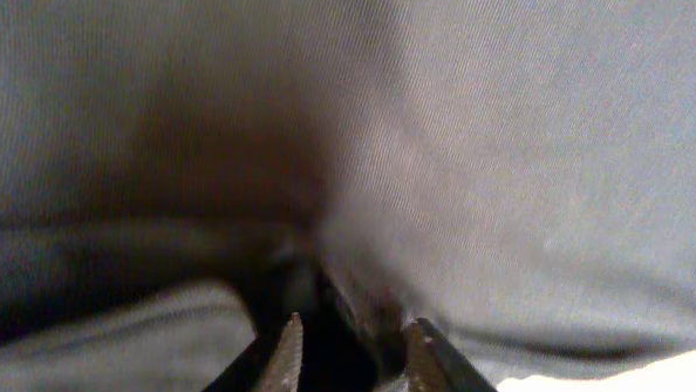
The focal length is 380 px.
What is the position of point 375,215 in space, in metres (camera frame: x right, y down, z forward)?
(0.009, 0.006, 0.123)

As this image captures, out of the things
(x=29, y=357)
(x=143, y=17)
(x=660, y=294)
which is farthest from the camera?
(x=660, y=294)

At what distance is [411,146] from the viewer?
4.59 inches

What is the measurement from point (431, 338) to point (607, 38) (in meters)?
0.105

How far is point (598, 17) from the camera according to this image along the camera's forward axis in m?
0.110

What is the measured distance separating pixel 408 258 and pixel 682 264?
0.116 m

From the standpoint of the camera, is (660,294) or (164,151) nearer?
(164,151)

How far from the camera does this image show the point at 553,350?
15.6 cm

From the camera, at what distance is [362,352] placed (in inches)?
5.18

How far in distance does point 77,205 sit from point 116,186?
0.48 inches

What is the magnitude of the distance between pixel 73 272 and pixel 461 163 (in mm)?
121

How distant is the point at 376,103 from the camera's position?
11.1 centimetres

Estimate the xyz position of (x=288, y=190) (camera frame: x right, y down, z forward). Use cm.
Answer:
(-1.8, -0.2, 11.6)

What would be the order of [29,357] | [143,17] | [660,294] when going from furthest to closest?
[660,294] > [29,357] > [143,17]

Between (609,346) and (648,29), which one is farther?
(609,346)

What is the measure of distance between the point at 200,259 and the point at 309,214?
35mm

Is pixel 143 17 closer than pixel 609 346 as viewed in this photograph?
Yes

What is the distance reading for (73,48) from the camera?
0.312 ft

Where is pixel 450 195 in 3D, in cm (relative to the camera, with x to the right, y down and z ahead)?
(3.4, 0.0, 12.4)

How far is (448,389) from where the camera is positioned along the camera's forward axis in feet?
0.198

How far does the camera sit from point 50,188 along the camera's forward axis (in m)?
0.105

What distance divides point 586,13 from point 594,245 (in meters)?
0.082

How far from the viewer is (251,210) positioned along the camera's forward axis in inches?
4.54
